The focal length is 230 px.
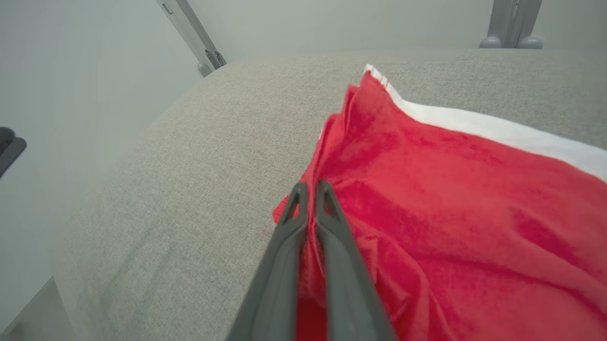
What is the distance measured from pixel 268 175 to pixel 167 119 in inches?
11.81

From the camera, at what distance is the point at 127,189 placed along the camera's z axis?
31.7 centimetres

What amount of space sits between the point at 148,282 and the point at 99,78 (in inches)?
31.71

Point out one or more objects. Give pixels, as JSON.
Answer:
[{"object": "garment", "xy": [450, 199]}]

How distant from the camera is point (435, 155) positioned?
16.9 centimetres

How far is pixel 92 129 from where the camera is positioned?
0.71 meters

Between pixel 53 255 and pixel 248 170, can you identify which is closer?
pixel 248 170

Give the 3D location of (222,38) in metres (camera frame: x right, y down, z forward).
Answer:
(-0.331, -0.536, 0.953)

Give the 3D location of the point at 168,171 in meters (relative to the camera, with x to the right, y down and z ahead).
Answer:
(-0.174, 0.003, 0.300)

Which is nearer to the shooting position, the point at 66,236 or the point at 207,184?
the point at 207,184

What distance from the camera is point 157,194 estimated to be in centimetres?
28.0

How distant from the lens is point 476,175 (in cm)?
15.3

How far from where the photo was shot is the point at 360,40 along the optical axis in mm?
631

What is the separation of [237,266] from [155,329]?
8.7cm

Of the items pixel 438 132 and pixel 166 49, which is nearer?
pixel 438 132

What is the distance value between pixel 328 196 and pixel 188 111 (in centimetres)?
38.1

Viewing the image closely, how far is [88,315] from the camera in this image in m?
0.23

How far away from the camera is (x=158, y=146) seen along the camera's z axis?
0.36m
